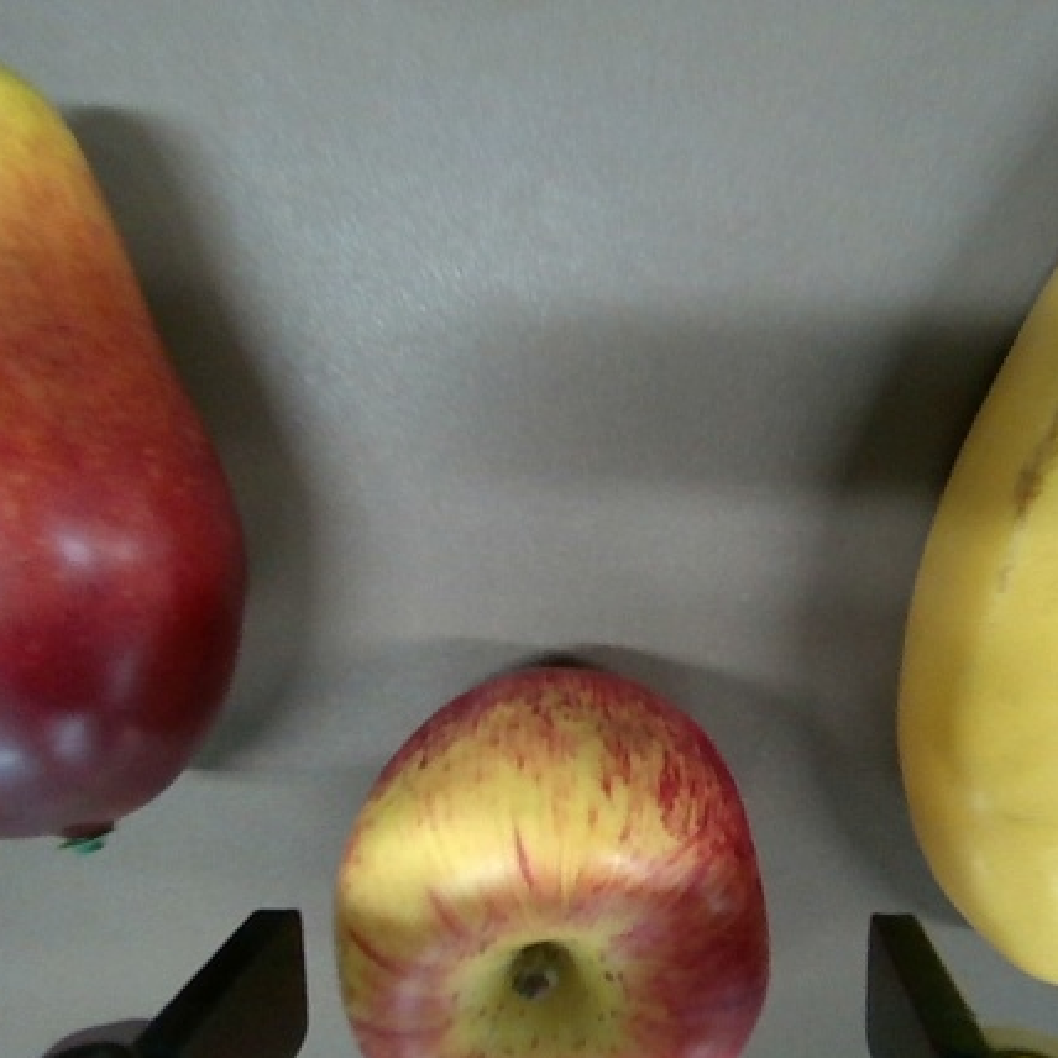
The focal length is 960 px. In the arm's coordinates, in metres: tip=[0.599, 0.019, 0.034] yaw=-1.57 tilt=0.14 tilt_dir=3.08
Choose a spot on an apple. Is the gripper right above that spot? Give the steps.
Apple: pixel (550, 915)
Where the gripper would land: (585, 966)
Gap right in the image ≈ -0.003 m
Gap up in the image ≈ 0.025 m
Image right, in the arm's axes = (cos(yaw), sin(yaw)) = (cos(-1.57), sin(-1.57)) = (0.001, -1.000)
Image up, in the arm's axes = (-sin(yaw), cos(yaw)) = (1.000, 0.001)
Move = gap right · image right + gap up · image up = -0.003 · (0.001, -1.000) + 0.025 · (1.000, 0.001) = (0.025, 0.003) m
Goal = tip + move = (0.599, 0.019) + (0.025, 0.003) = (0.624, 0.022) m
Length of the move = √(0.025² + 0.003²) = 0.025 m
Lined up (within 0.02 m)? 0.025 ≥ 0.02, so no
